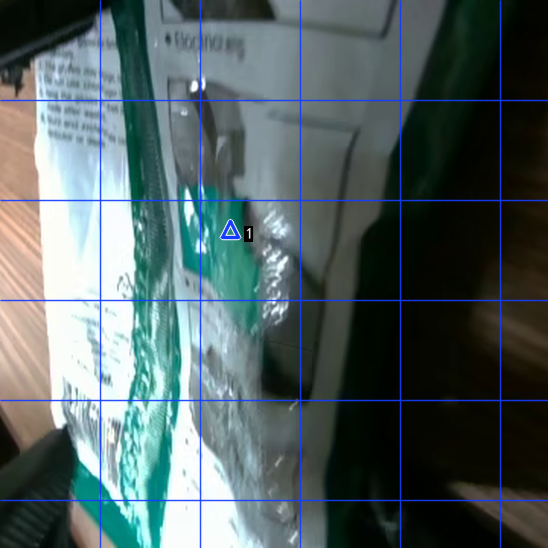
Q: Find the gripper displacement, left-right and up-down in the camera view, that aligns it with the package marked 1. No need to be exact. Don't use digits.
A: Right: zero centimetres, then up: four centimetres.
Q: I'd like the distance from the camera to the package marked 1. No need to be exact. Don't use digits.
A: Eight centimetres.
